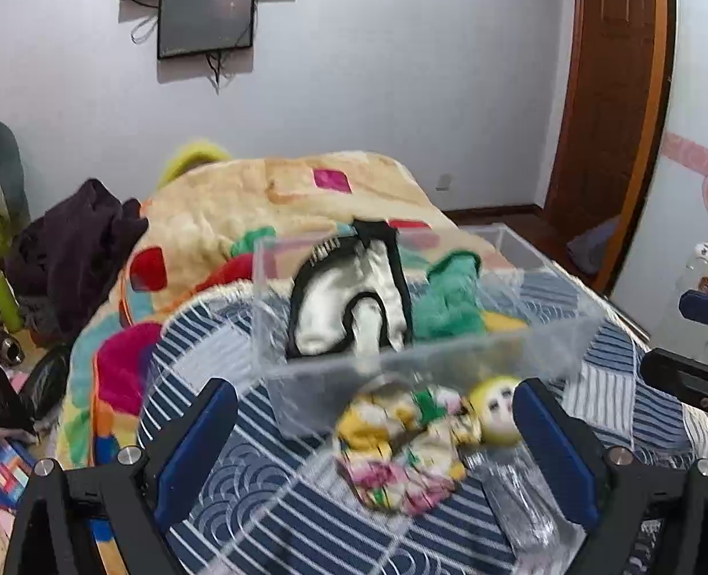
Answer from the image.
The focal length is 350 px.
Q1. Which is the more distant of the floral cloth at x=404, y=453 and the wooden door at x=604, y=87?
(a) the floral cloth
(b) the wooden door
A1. (b)

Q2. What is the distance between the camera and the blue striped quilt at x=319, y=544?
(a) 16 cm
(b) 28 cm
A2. (a)

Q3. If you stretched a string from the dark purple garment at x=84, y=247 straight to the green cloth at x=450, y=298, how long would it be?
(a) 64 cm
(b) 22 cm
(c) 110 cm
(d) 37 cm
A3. (a)

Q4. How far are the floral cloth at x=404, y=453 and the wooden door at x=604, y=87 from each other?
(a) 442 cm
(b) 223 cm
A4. (b)

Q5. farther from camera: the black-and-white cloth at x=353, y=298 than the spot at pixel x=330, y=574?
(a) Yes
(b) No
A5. (a)

